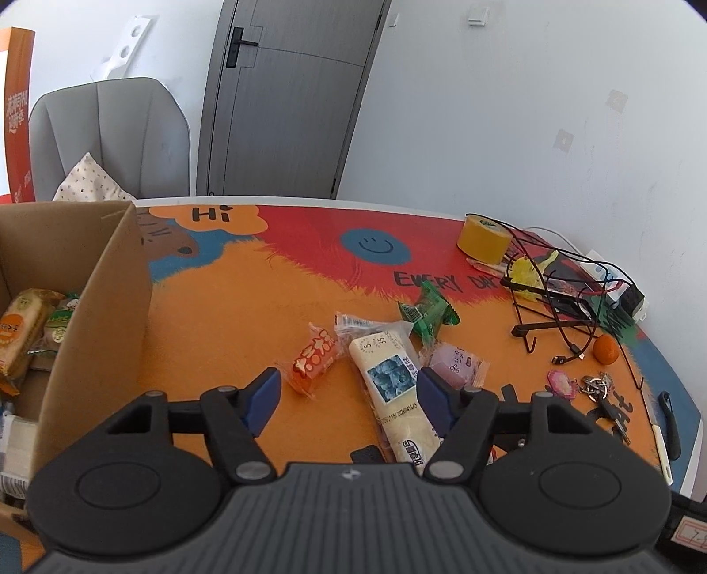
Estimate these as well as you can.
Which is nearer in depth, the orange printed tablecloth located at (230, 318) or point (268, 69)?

the orange printed tablecloth located at (230, 318)

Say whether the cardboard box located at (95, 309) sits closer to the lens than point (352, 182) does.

yes

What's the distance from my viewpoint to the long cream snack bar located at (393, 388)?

211 mm

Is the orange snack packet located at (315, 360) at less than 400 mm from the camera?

yes

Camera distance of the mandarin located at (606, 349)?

335 mm

